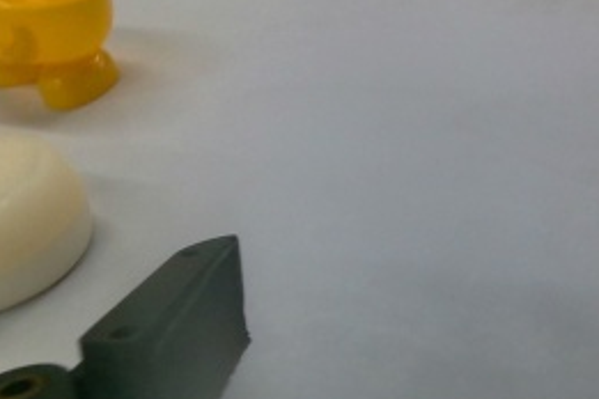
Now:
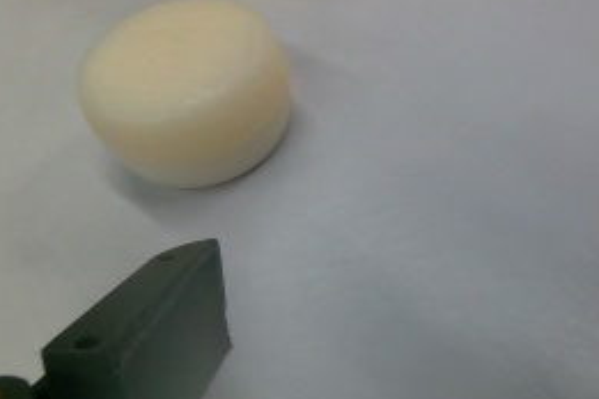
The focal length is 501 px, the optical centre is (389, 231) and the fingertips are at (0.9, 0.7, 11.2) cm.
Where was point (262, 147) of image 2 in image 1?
[64, 260]
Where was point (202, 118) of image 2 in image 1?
out of view
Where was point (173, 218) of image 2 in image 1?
out of view
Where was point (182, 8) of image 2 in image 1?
out of view
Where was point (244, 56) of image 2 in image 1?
[30, 173]
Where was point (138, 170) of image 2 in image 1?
out of view
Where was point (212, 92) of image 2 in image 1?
out of view
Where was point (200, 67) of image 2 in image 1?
out of view
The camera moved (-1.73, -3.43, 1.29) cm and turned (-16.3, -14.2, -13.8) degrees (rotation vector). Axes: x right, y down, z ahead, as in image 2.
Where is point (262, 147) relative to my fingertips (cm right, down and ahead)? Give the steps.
In image 1: (64, 260)
Lens distortion: small
Corrected for the turn = (64, 260) rotated by (16.3, 14.2, 13.8) degrees = (227, 62)
Shift in y = 62 − 147 = -85 px
Pixels from centre = 62 − 231 = -169 px
Depth = (focal length × move down − pixels from centre × move ahead) ÷ shift = (501 × (-3.43) − (-169) × 1.29) ÷ (-85) = (-1718.43 − (-218.01)) ÷ (-85) = -1500.42 ÷ (-85) = 17.7 cm
Right of the camera = (x − centre x) × depth ÷ focal length = (262 − 389) × 17.7 ÷ 501 = -4.5 cm
Down from the camera = (y − centre y) × depth ÷ focal length = (147 − 231) × 17.7 ÷ 501 = -3.0 cm
From the fingertips = (right, down, depth) − fingertips = (-4.5, -3.0, 17.7) − (0.9, 0.7, 11.2) = (-5.4, -3.7, 6.5) cm
Would the fingertips close on that exact spot? no
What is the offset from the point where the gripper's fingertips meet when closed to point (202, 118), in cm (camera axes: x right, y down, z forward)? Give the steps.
In image 1: out of view, so can't triangulate
Depth by eye ≈ 14.8 cm
Right of the camera = (x − centre x) × depth ÷ focal length = (202 − 389) × 14.8 ÷ 501 = -5.5 cm
Down from the camera = (y − centre y) × depth ÷ focal length = (118 − 231) × 14.8 ÷ 501 = -3.3 cm
From the fingertips = (right, down, depth) − fingertips = (-5.5, -3.3, 14.8) − (0.9, 0.7, 11.2) = (-6.4, -4.0, 3.6) cm
Would the fingertips close on that exact spot? no
